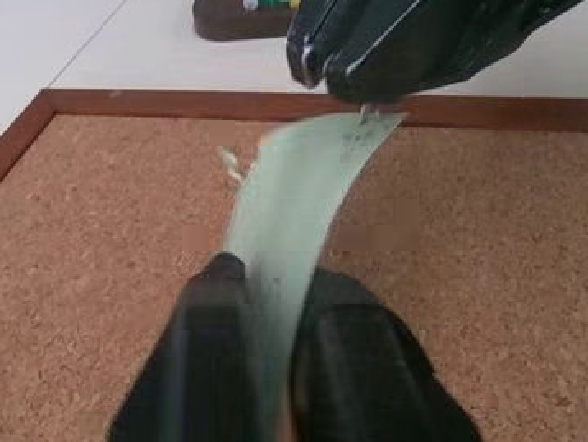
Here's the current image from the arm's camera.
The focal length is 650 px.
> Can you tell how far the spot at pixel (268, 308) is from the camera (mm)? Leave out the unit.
88
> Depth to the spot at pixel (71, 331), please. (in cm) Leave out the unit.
19.0
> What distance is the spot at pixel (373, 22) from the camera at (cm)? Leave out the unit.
7.8
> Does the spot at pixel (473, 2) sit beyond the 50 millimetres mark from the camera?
yes
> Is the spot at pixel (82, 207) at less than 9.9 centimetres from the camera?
no
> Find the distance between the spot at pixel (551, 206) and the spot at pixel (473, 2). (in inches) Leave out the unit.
5.8
